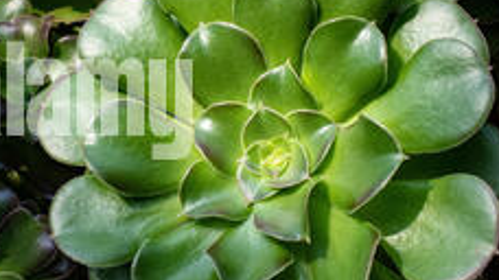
<question>i need the depth for the large green aeonium rosette at (279,160)
Options: 694 mm | 111 mm | 377 mm | 205 mm</question>
<answer>694 mm</answer>
<question>Given 1600 mm, is the surface at (344,261) nearer the camera than that?
Options: Yes | No</question>
<answer>Yes</answer>
<question>I want to know how far the large green aeonium rosette at (279,160) is from the surface at (381,213).
Options: 22 mm | 102 mm | 47 mm</question>
<answer>47 mm</answer>
<question>please estimate depth for the surface at (381,213)
Options: 427 mm | 679 mm</question>
<answer>679 mm</answer>
